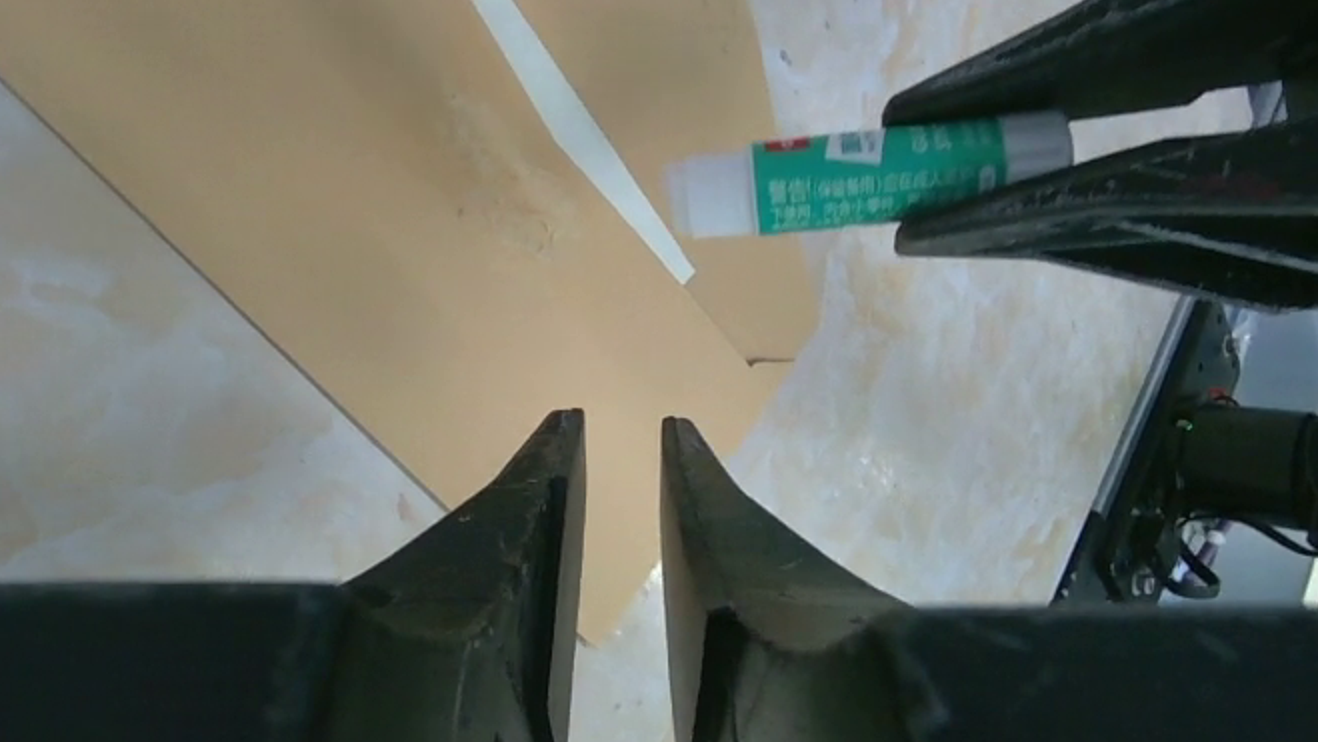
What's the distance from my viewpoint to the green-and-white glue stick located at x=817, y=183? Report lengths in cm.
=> 16.9
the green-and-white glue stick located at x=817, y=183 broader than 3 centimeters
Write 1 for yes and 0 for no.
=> 0
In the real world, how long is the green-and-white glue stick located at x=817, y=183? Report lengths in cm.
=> 7.6
